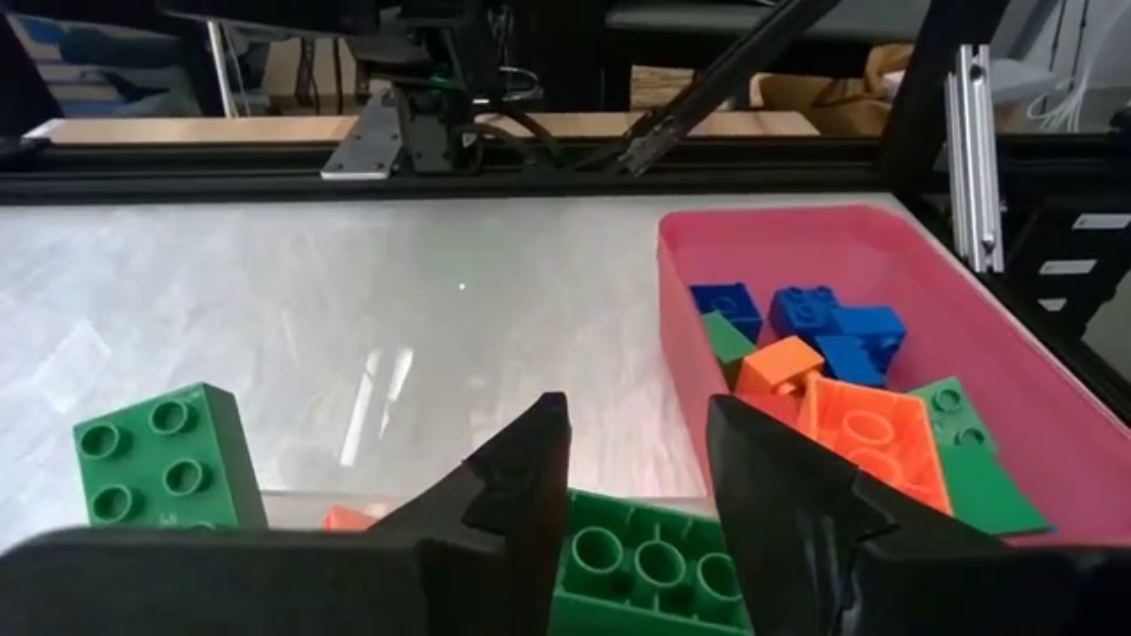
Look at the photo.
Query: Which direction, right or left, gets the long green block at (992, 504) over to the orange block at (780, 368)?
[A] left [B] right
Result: A
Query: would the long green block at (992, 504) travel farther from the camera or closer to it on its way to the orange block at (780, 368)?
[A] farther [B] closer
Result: A
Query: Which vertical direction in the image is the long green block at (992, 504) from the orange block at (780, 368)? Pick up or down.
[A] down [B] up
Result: A
